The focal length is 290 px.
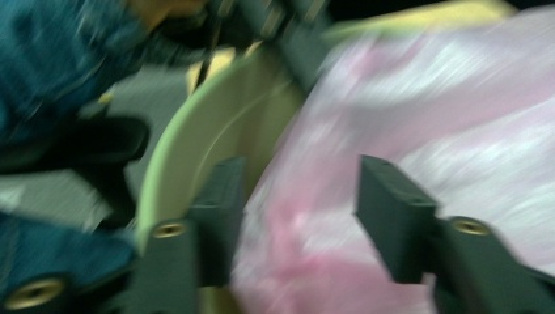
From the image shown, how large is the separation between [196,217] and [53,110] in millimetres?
370

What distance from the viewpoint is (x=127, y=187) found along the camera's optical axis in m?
0.477

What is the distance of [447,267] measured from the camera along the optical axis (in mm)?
63

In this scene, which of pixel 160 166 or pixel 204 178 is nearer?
pixel 160 166

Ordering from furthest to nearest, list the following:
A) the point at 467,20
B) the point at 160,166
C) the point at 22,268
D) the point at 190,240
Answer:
the point at 467,20 → the point at 22,268 → the point at 160,166 → the point at 190,240

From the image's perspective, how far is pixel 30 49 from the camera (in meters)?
0.288

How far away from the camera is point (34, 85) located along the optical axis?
0.304 metres

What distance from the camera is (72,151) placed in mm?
391

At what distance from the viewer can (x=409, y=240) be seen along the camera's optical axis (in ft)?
0.241

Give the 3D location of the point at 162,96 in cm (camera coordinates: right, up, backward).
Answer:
(-59.2, 31.5, -147.5)

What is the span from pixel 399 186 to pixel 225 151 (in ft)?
0.421

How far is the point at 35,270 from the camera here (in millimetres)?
263

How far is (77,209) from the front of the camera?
114.1 cm

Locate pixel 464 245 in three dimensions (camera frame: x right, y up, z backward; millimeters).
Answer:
(40, -19, -61)

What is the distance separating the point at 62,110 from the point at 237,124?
284 mm

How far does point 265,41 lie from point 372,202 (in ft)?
0.320

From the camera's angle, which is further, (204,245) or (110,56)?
(110,56)

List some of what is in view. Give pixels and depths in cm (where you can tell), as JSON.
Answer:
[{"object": "bag", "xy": [460, 110]}, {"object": "bin wall", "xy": [198, 145], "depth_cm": 16.8}]
